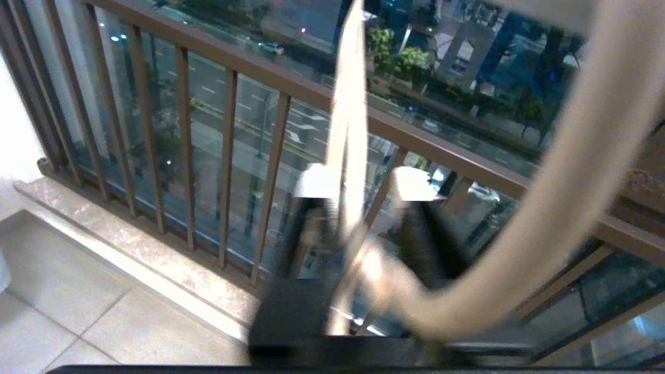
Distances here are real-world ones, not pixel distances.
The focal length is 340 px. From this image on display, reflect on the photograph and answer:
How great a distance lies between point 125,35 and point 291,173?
0.486 metres

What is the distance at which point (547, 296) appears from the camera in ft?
2.159

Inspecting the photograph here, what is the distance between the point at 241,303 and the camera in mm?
1073

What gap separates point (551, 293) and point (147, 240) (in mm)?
1182

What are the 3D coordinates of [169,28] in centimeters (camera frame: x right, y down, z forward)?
(-32.6, -31.3, 65.3)

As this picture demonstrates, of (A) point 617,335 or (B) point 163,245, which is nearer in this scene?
(A) point 617,335

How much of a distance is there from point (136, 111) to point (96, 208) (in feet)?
1.714

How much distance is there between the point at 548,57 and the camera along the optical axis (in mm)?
482

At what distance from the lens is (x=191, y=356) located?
115.3 cm

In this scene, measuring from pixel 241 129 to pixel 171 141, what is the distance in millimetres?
264

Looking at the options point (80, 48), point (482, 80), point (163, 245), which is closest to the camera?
point (482, 80)

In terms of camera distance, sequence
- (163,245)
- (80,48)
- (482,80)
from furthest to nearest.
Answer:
1. (163,245)
2. (80,48)
3. (482,80)

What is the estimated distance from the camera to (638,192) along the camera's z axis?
50.2 centimetres

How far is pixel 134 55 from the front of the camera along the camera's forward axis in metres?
0.760

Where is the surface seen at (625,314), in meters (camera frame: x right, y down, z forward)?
(0.532, 0.231, 0.607)

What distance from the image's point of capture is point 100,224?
1.164 m

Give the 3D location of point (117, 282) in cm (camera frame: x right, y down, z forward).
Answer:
(-83.2, 36.3, 126.5)

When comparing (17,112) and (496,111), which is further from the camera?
(17,112)

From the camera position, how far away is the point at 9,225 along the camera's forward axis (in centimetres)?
131.9

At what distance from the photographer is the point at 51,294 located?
120.4 cm

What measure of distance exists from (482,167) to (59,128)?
127.8 centimetres

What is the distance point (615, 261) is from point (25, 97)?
63.95 inches

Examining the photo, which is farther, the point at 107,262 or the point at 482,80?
the point at 107,262
